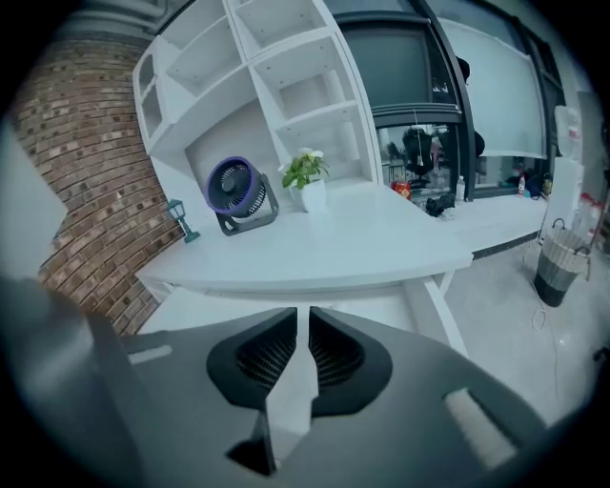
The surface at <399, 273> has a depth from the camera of 5 inches.
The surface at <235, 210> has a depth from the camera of 12 inches.
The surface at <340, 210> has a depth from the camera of 12 inches.
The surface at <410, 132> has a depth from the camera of 29 inches.
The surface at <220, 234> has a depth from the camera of 17 inches.
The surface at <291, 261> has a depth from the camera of 8 inches.
